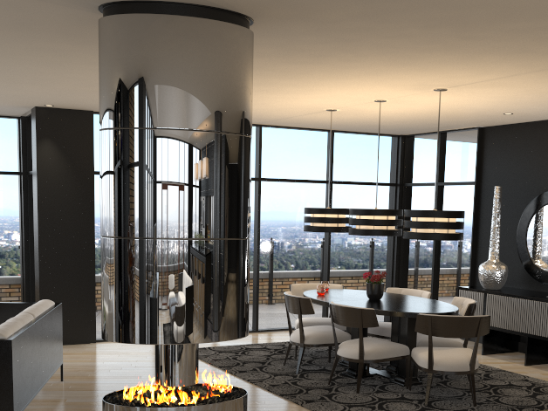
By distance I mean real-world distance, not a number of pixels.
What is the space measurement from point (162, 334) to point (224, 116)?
4.15ft

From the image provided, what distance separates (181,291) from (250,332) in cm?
603

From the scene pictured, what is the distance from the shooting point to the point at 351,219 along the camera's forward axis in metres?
7.73

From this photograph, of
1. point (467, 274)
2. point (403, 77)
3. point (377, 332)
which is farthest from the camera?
point (467, 274)

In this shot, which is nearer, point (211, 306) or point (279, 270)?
point (211, 306)

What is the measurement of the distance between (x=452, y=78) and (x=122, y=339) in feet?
11.8

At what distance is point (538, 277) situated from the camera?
29.4 ft

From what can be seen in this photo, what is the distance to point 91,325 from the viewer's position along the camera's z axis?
9148 millimetres

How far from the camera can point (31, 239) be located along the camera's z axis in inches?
390

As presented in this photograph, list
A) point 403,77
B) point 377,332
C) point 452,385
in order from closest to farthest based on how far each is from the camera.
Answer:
1. point 403,77
2. point 452,385
3. point 377,332

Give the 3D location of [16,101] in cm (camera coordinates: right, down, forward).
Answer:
(-277, -110, 852)

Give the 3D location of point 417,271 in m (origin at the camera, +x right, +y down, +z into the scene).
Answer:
(2.04, 0.94, 10.95)

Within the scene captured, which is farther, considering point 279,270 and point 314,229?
point 279,270

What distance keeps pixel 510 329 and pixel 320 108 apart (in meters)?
3.23

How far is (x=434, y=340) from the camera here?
24.2 feet

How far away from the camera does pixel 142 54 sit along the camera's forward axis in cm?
426

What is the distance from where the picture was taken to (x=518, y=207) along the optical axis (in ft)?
30.7

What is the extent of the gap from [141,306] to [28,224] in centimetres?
615

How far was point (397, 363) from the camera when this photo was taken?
7723 mm

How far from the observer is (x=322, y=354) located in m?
8.65

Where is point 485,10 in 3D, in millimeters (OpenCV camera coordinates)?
(1133, -1028, 4319)

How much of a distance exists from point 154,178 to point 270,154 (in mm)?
6169

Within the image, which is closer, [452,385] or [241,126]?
[241,126]
